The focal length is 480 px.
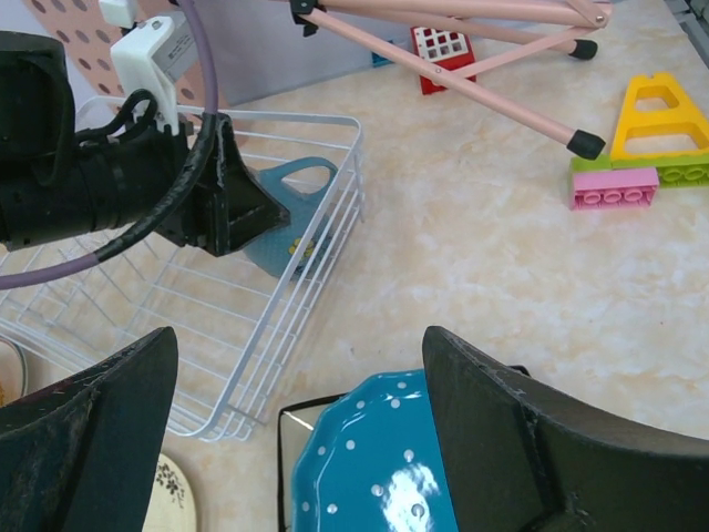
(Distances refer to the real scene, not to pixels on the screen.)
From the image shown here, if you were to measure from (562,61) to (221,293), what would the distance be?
46.9 cm

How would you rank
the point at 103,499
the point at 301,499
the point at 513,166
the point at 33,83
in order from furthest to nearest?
the point at 513,166 → the point at 301,499 → the point at 33,83 → the point at 103,499

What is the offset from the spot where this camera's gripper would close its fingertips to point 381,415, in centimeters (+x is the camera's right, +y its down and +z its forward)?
(3.8, 9.7, 23.5)

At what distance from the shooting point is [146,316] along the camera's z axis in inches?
21.01

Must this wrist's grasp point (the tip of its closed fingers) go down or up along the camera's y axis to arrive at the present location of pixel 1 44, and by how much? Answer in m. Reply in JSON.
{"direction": "up", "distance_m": 0.132}

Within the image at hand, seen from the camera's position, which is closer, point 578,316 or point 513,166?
point 578,316

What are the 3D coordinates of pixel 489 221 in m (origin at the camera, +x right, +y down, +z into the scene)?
(0.131, -0.044, 0.485)

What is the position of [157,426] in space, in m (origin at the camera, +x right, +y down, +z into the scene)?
(-0.052, 0.043, 0.122)

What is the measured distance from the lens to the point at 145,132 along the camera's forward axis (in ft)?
1.015

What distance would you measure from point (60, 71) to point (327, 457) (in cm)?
31.8

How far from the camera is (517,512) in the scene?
0.085m

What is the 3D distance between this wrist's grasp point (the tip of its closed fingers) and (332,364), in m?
0.309

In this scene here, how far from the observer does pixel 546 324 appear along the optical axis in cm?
41.9

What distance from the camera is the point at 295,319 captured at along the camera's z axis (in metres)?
0.473

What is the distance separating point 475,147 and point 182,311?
37.2 cm

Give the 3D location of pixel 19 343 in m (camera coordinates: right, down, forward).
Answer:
(-0.421, 0.097, 0.562)

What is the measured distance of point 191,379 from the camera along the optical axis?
47.6 centimetres

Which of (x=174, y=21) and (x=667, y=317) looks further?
(x=667, y=317)

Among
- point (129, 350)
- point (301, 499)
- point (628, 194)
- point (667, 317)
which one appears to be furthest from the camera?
point (628, 194)

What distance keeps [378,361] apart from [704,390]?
0.243 meters

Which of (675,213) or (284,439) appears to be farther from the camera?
(675,213)

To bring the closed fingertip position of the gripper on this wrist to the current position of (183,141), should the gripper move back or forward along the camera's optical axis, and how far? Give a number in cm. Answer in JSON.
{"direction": "forward", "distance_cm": 15.8}

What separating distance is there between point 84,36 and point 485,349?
61.2 cm

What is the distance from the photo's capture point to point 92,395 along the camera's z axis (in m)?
0.086

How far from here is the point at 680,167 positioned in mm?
438

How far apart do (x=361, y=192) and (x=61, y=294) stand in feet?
1.360

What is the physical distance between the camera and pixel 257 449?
1.389ft
